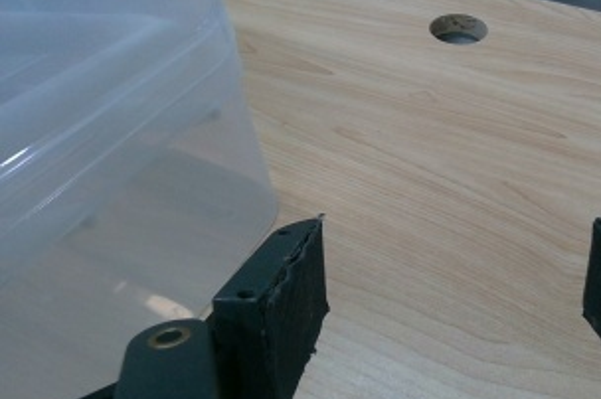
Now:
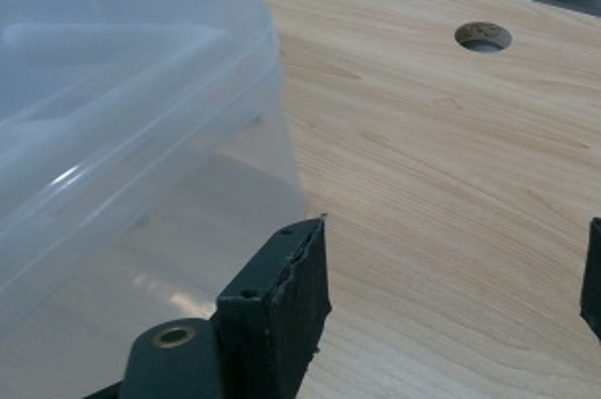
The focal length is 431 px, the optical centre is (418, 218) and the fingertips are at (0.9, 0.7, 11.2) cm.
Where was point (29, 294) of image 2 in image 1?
out of view
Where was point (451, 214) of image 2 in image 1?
[427, 208]
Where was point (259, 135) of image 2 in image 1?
[218, 130]
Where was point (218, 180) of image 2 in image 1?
[177, 178]
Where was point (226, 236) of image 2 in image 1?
[191, 236]
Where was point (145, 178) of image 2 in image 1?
[88, 175]
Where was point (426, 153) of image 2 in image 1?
[400, 147]
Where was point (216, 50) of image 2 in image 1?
[162, 40]
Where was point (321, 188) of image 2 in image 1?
[293, 186]
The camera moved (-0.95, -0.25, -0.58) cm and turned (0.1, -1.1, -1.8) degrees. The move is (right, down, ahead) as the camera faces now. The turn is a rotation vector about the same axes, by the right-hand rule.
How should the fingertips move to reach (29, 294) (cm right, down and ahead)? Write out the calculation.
Match in image 1: out of view, so can't triangulate
Estimated depth ≈ 11.3 cm
Right of the camera = (x - centre x) × depth / focal length = (29 - 418) × 11.3 / 431 = -10.2 cm
Down from the camera = (y - centre y) × depth / focal length = (294 - 218) × 11.3 / 431 = 2.0 cm
Offset = (right, down, depth) - fingertips = (-10.2, 2.0, 11.3) - (0.9, 0.7, 11.2) = (-11.1, 1.3, 0.1) cm
Between the fingers? no
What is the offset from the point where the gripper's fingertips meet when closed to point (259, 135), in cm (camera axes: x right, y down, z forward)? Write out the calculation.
Match in image 1: (218, 130)
Lens distortion: small
With the camera's turn undone = (218, 130) rotated by (-0.1, 1.1, 1.8) degrees = (231, 125)
Parallax in x = 231 - 259 = -28 px
Pixels from centre = 231 - 418 = -187 px
Depth = (focal length × move right - pixels from centre × move ahead) / parallax = (431 × (-0.95) - (-187) × (-0.58)) / (-28) = (-409.45 - 108.46) / (-28) = -517.91 / (-28) = 18.5 cm
Right of the camera = (x - centre x) × depth / focal length = (259 - 418) × 18.5 / 431 = -6.8 cm
Down from the camera = (y - centre y) × depth / focal length = (135 - 218) × 18.5 / 431 = -3.6 cm
Offset = (right, down, depth) - fingertips = (-6.8, -3.6, 18.5) - (0.9, 0.7, 11.2) = (-7.7, -4.3, 7.3) cm
Between the fingers? no
